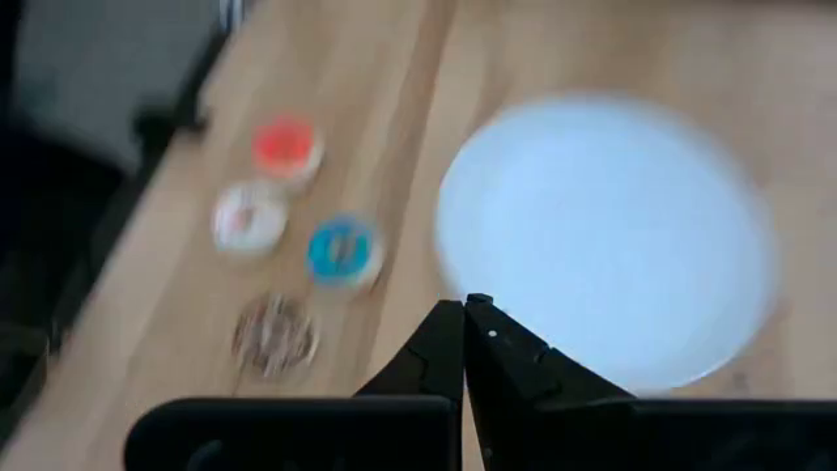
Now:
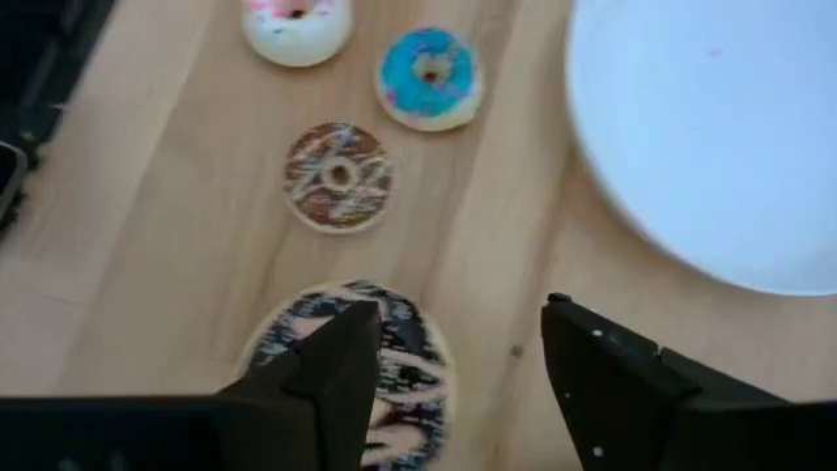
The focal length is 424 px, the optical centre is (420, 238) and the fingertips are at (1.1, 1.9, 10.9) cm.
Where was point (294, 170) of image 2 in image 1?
[243, 330]
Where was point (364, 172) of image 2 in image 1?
[295, 326]
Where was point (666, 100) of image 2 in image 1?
[526, 242]
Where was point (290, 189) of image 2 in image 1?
[239, 346]
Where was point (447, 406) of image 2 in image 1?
out of view
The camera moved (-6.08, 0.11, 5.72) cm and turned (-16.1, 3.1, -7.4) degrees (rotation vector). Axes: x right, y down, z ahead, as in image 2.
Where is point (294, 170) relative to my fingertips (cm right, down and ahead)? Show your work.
Same point in image 1: (243, 330)
Lens distortion: small
Without the rotation = (243, 330) rotated by (16.1, -3.1, 7.4) degrees = (215, 185)
Disparity in x = 215 - 294 = -79 px
Pixels from centre = 215 - 420 = -205 px
Depth = (focal length · move right - pixels from centre · move ahead) / disparity = (424 · (-6.08) - (-205) · 5.72) / (-79) = (-2577.92 - (-1172.6)) / (-79) = -1405.32 / (-79) = 17.8 cm
Right of the camera = (x - centre x) · depth / focal length = (294 - 420) · 17.8 / 424 = -5.3 cm
Down from the camera = (y - centre y) · depth / focal length = (170 - 238) · 17.8 / 424 = -2.9 cm
From the fingertips = (right, down, depth) - fingertips = (-5.3, -2.9, 17.8) - (1.1, 1.9, 10.9) = (-6.4, -4.8, 6.9) cm
Between the fingers? no
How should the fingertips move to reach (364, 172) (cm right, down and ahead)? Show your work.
Same point in image 1: (295, 326)
Lens distortion: small
Without the rotation = (295, 326) rotated by (16.1, -3.1, 7.4) degrees = (269, 188)
Disparity in x = 269 - 364 = -95 px
Pixels from centre = 269 - 420 = -151 px
Depth = (focal length · move right - pixels from centre · move ahead) / disparity = (424 · (-6.08) - (-151) · 5.72) / (-95) = (-2577.92 - (-863.72)) / (-95) = -1714.2 / (-95) = 18.0 cm
Right of the camera = (x - centre x) · depth / focal length = (364 - 420) · 18.0 / 424 = -2.4 cm
Down from the camera = (y - centre y) · depth / focal length = (172 - 238) · 18.0 / 424 = -2.8 cm
From the fingertips = (right, down, depth) - fingertips = (-2.4, -2.8, 18.0) - (1.1, 1.9, 10.9) = (-3.5, -4.7, 7.1) cm
Between the fingers? no
